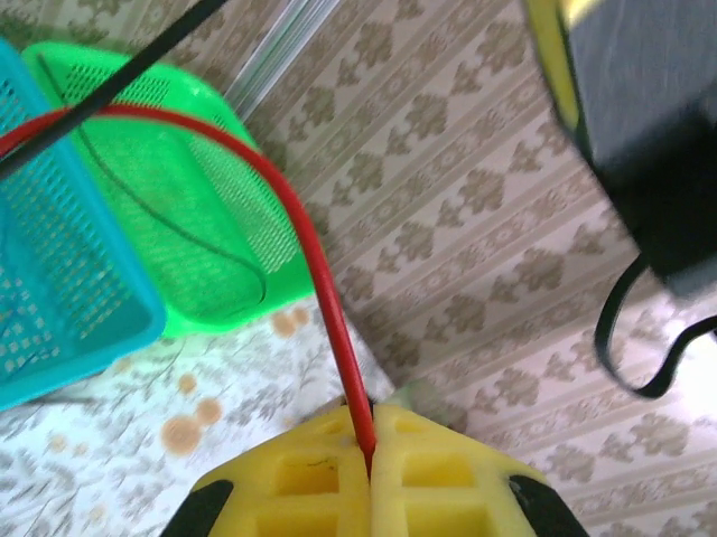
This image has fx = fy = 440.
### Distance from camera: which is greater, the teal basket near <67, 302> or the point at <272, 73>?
point at <272, 73>

